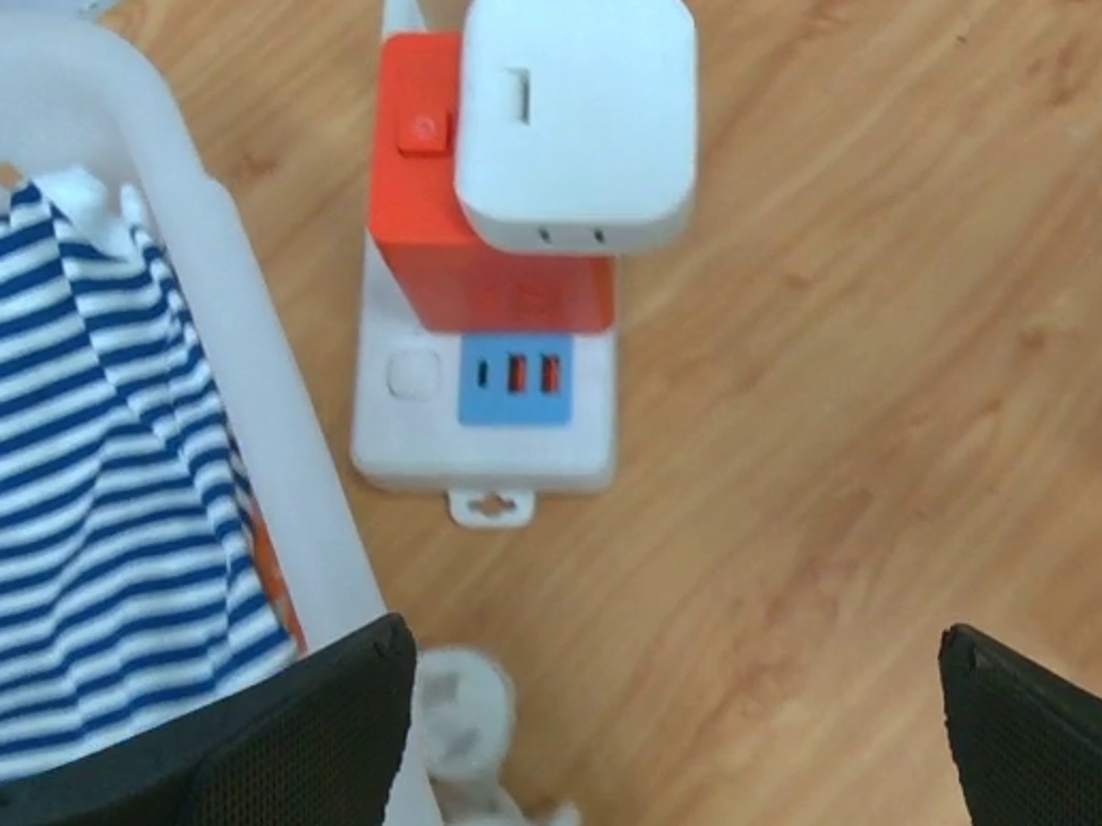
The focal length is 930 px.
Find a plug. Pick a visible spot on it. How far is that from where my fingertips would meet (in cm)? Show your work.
Where the fingertips would meet: pixel (671, 630), depth ≈ 14.9 cm
Plug: pixel (575, 173), depth ≈ 21.0 cm
Ahead = object depth - fingertip depth = 21.0 - 14.9 = 6.1 cm
Right of the fingertips ≈ -2.2 cm
Down from the fingertips ≈ -9.6 cm
Distance = √(ahead² + right² + down²) = √(6.1² + (-2.2)² + (-9.6)²) = 11.6 cm
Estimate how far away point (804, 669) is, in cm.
29.2
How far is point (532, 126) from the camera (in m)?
0.212
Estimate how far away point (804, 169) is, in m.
0.327
